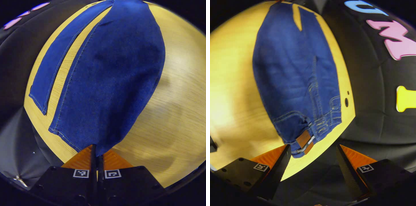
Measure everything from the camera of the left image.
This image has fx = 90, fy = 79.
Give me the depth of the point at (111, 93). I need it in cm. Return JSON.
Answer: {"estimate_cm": 13.1}
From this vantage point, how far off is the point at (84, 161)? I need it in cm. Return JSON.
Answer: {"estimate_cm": 7.8}
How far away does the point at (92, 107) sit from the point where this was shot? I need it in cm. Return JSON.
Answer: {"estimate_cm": 14.6}
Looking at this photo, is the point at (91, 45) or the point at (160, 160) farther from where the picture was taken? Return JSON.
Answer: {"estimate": "point at (91, 45)"}
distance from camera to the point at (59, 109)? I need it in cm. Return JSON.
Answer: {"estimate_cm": 18.9}
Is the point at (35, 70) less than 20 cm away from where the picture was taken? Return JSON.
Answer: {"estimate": false}
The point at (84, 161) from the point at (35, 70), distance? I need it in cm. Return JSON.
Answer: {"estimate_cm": 47.4}
